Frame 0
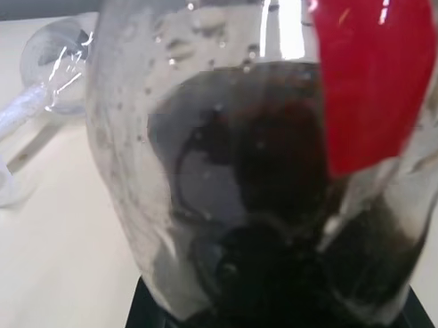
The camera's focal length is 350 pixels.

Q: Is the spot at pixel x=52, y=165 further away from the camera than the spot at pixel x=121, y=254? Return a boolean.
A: True
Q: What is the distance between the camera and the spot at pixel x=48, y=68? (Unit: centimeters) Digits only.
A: 26.2
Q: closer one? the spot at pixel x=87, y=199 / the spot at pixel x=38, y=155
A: spot at pixel x=87, y=199
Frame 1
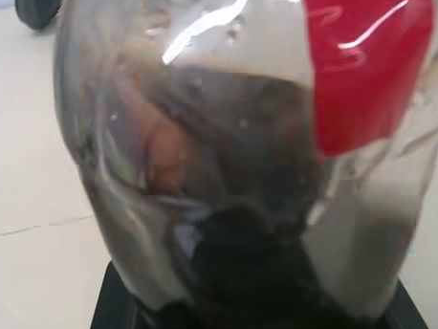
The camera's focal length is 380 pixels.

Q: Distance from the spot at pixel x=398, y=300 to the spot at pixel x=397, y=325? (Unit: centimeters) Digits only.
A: 0.7
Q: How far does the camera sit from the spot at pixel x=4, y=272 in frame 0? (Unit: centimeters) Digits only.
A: 17.3
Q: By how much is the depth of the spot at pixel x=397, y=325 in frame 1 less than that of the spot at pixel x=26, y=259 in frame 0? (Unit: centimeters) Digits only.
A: 11.2
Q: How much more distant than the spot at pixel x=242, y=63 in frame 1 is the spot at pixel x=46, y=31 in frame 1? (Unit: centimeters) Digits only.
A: 8.8
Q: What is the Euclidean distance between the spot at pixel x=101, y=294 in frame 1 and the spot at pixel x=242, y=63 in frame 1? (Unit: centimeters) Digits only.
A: 18.8
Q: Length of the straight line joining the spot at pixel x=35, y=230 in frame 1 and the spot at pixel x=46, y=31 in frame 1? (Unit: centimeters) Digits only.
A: 22.4
